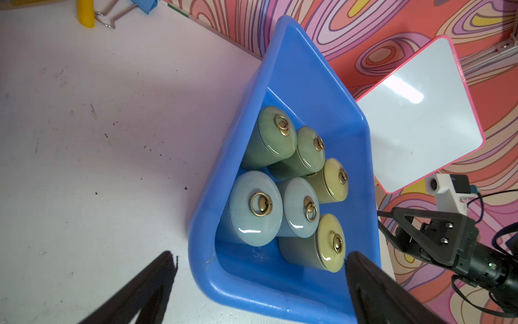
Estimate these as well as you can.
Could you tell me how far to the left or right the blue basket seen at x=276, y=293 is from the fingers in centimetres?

right 1.4 cm

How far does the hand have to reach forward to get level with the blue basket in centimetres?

2.9 cm

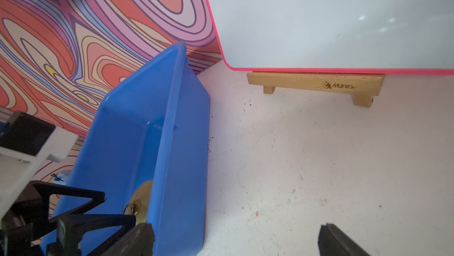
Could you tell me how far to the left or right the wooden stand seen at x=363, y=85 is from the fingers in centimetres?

right 14.7 cm

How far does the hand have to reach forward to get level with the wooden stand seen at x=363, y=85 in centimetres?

14.8 cm

